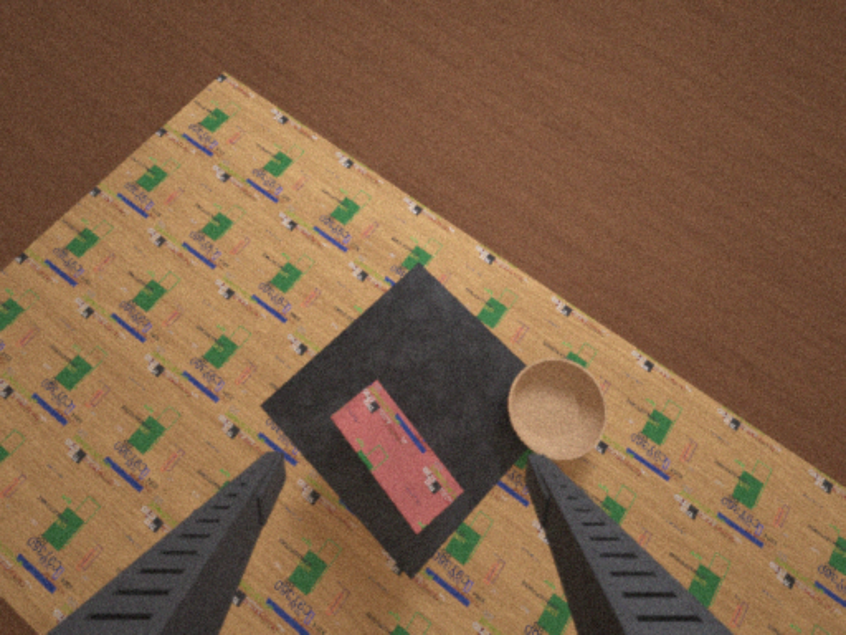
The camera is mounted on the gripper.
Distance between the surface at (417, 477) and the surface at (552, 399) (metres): 0.26 metres
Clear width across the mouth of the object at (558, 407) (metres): 0.14 metres
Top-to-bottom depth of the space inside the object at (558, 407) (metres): 0.04 metres
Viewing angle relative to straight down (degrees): 15 deg
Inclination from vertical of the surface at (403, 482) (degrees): 90 deg
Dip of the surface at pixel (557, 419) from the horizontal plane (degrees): 0 deg
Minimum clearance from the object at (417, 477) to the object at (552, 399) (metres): 0.11 metres
